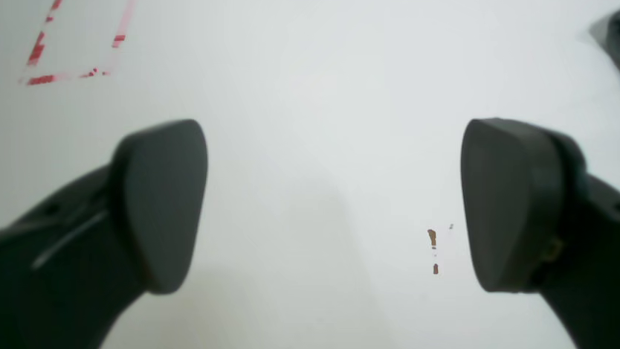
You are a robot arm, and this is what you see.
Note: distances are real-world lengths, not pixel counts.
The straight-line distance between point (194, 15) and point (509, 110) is 25cm.
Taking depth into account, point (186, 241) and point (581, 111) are 22cm apart.
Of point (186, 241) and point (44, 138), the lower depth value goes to point (186, 241).
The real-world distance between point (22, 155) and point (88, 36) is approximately 12cm.
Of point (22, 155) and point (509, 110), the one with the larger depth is point (22, 155).
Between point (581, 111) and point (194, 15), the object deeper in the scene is point (194, 15).
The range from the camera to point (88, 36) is 36cm.
